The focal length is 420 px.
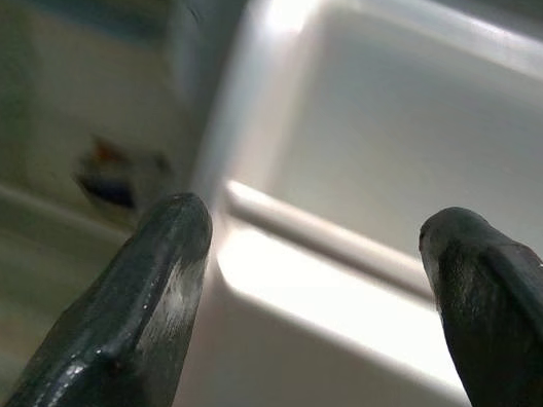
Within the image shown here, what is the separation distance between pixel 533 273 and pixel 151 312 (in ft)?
0.198

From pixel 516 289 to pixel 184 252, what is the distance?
5.6cm

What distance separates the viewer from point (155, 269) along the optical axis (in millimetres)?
68

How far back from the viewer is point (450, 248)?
8.3 cm

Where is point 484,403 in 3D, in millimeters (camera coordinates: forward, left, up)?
(71, -38, -35)

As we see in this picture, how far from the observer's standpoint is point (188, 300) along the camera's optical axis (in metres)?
0.081

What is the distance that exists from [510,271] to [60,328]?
0.070 meters

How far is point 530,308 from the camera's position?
0.061 metres

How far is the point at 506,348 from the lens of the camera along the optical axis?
65mm

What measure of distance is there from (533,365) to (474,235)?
0.085 ft

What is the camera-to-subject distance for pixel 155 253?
0.234 ft

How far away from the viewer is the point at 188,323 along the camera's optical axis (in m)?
0.084

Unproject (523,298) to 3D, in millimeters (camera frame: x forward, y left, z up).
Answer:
(62, -39, -15)

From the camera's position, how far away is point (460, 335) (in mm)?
79

